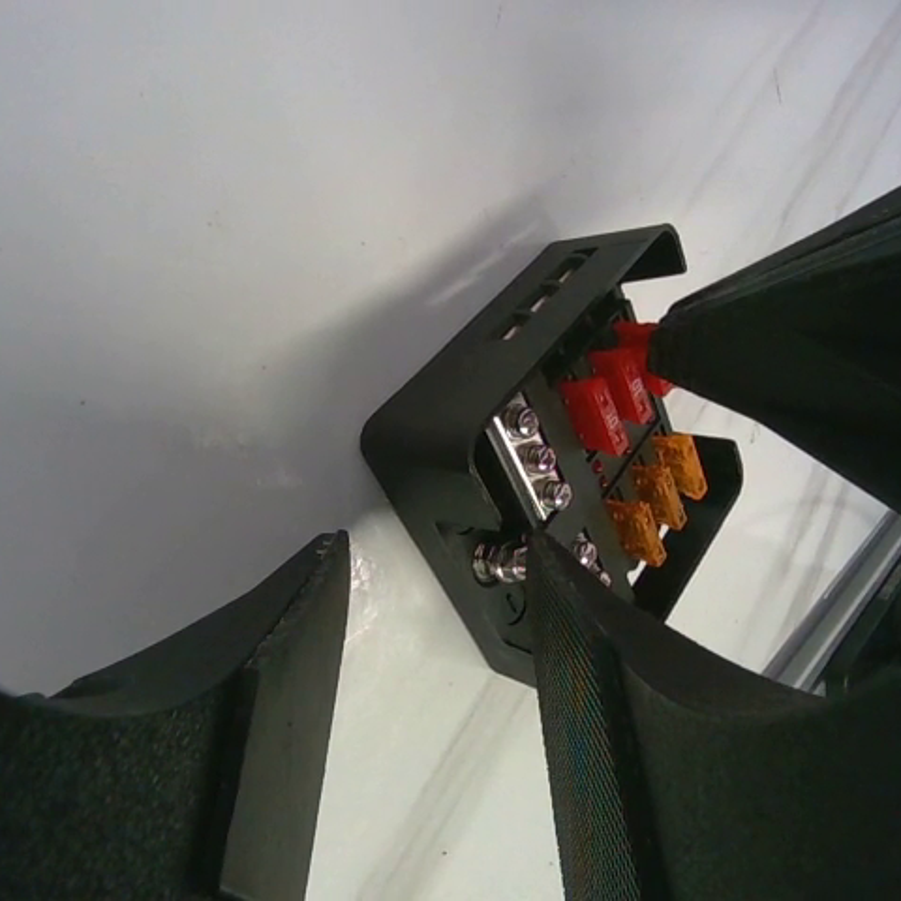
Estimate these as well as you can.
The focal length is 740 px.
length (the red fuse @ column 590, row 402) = 18 mm
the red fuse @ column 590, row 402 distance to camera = 160 mm
